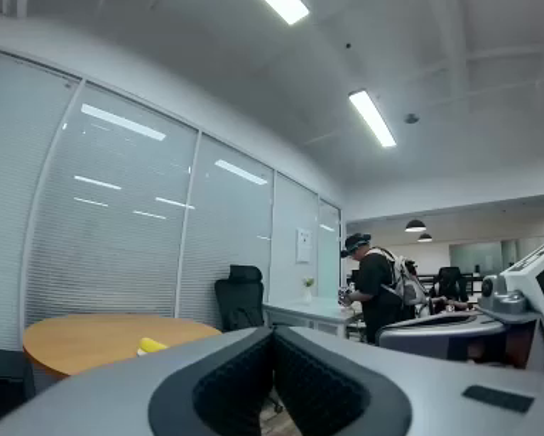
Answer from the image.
The estimated depth of the point at column 303, row 37 from the camera is 2.02 meters.
Seen from the camera, the point at column 122, row 192 lies at a depth of 1.36 meters.
Between the point at column 206, row 83 and the point at column 164, row 108, the greater distance from the camera belongs to the point at column 206, row 83.
The point at column 83, row 317 sits 0.98 meters from the camera.
